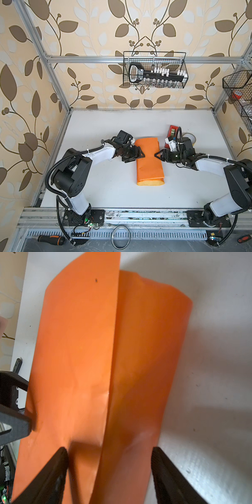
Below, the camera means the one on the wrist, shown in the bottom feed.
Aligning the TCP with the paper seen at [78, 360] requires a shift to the left.
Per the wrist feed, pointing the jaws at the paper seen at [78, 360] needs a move up.
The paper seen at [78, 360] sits 8.5 cm from the camera.
